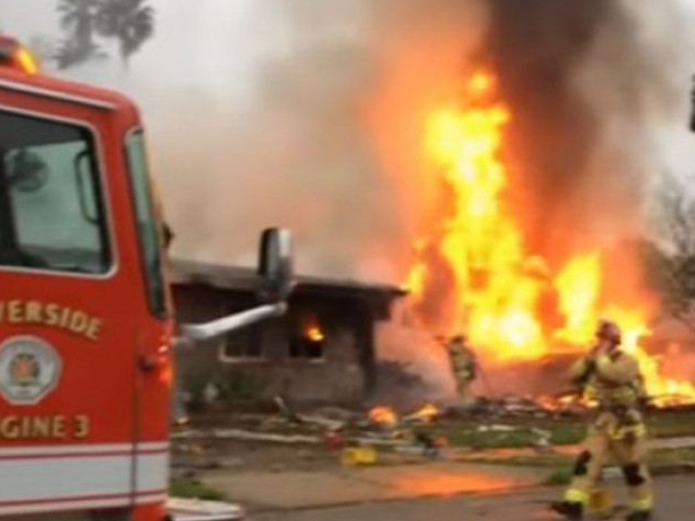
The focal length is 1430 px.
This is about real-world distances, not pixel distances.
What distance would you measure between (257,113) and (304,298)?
689 centimetres

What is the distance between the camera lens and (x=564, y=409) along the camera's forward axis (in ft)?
83.0

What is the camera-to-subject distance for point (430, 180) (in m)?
31.2

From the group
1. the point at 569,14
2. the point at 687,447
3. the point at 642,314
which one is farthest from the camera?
the point at 642,314

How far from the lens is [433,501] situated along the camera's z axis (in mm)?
12451

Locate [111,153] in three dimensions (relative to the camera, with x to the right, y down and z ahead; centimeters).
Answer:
(-79, -36, 485)

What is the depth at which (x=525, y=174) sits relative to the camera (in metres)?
30.5

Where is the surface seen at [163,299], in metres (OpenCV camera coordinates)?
(-0.63, 0.14, 4.97)

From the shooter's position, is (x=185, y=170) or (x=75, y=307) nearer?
(x=75, y=307)

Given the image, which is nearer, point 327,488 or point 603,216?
point 327,488

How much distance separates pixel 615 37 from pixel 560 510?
18.9m

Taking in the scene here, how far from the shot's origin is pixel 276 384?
25.6 metres

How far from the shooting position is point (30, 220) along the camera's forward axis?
460 cm

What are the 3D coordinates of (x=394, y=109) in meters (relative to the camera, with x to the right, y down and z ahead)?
(1.00, -3.26, 30.97)

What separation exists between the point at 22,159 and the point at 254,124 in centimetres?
2767

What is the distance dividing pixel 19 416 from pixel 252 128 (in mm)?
27868

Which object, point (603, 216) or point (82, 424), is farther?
point (603, 216)

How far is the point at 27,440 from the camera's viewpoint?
4.53 meters

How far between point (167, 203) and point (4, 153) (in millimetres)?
27464

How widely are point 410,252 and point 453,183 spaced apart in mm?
1780

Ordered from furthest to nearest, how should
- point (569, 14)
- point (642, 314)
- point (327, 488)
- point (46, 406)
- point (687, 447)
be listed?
point (642, 314) > point (569, 14) > point (687, 447) > point (327, 488) > point (46, 406)

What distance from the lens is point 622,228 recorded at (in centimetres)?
3351

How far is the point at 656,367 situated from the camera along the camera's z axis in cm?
3553
